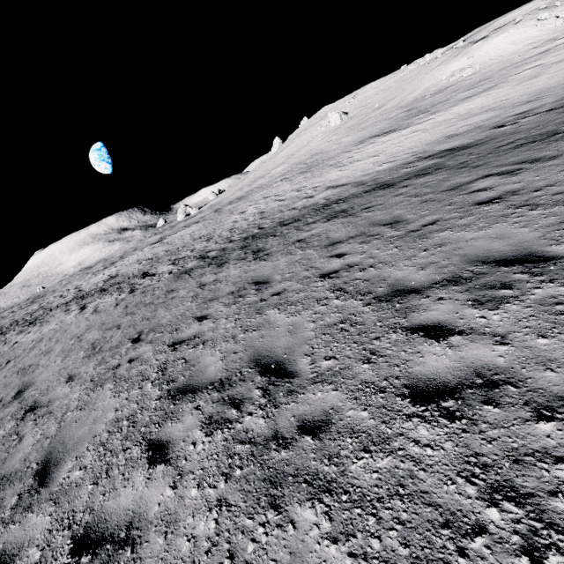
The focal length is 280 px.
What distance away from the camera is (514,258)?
4.39 m

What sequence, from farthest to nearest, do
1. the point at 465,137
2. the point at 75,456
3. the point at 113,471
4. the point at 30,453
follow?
the point at 465,137, the point at 30,453, the point at 75,456, the point at 113,471

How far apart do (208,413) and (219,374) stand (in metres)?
0.84

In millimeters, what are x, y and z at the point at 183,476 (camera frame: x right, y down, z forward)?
(-1182, 2338, 3393)

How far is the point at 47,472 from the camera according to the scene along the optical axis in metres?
4.58

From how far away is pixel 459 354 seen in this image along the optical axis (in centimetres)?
327

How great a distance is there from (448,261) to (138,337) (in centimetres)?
847

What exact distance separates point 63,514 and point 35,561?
0.48 m

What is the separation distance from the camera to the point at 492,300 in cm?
381

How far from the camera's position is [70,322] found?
51.4 ft

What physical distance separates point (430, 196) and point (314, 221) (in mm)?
4914

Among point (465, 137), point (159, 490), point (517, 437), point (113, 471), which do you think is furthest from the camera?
point (465, 137)

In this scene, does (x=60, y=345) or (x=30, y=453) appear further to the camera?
(x=60, y=345)

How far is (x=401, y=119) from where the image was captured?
2859cm

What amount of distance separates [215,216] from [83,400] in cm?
3067

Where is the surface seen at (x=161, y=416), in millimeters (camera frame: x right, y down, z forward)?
(-1971, 2202, 4621)

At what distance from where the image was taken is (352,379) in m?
3.62

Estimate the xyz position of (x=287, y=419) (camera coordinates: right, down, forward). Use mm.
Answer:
(71, 1703, 3482)

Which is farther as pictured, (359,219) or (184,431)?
(359,219)

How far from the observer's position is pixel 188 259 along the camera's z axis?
17938 millimetres

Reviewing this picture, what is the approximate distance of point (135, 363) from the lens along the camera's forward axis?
6.98 m

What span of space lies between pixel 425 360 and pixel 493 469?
50.9 inches
